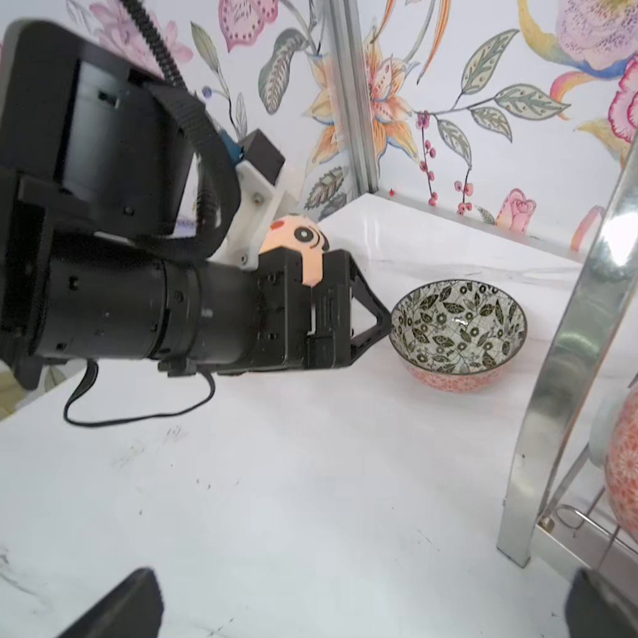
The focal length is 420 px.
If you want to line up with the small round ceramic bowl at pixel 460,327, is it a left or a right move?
right
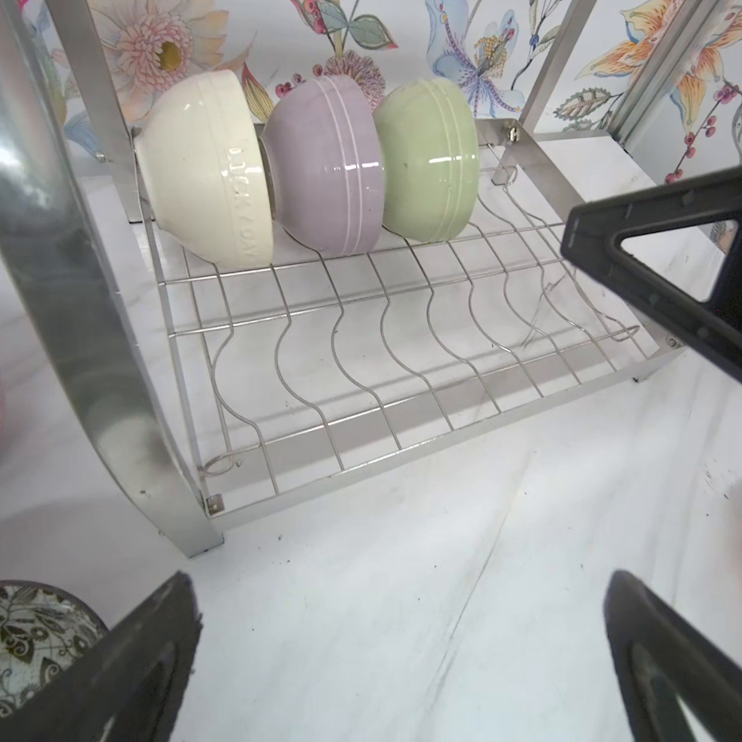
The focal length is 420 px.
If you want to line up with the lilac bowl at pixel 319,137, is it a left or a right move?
left
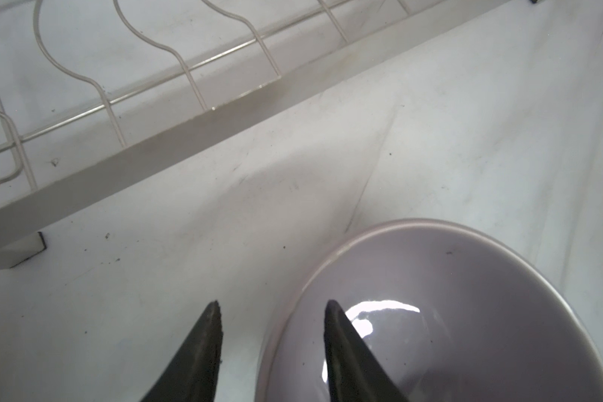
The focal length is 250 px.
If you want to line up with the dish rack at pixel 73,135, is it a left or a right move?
left
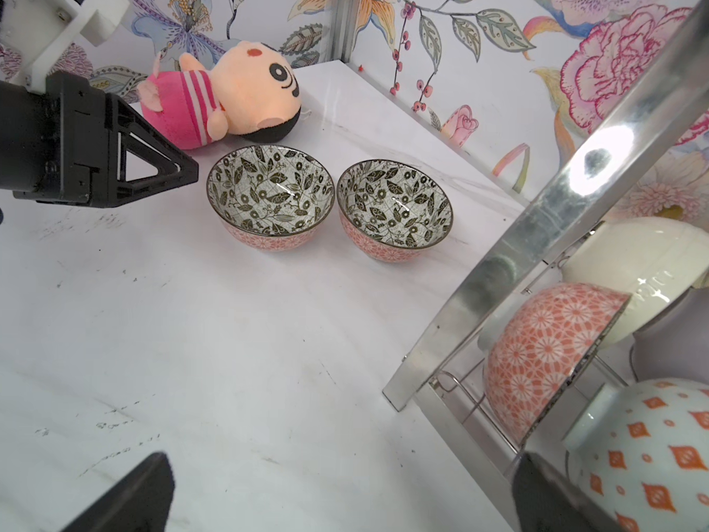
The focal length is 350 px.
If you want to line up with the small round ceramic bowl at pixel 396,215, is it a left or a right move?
right
